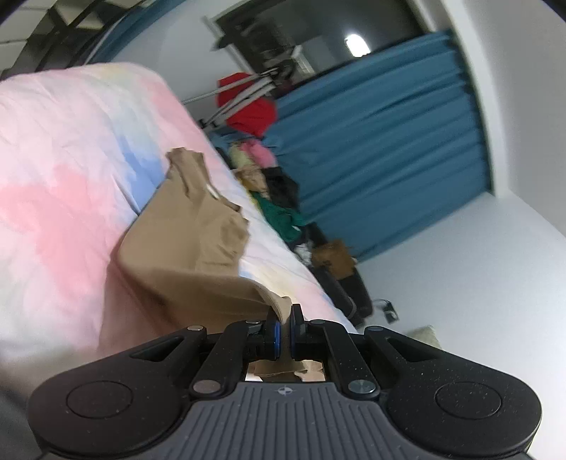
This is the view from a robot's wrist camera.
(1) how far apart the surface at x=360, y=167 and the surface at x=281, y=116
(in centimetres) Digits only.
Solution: 71
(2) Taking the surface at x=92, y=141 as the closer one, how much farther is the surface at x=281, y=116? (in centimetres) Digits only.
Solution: 130
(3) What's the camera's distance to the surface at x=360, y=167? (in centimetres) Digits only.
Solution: 188
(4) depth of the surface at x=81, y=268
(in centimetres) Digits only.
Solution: 22
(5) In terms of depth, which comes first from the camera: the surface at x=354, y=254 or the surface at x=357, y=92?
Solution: surface at x=357, y=92
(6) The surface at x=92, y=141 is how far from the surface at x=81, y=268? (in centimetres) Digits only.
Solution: 22
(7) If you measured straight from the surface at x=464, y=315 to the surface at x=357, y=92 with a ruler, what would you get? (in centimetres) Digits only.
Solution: 171
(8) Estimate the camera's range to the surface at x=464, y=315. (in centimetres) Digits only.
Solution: 151
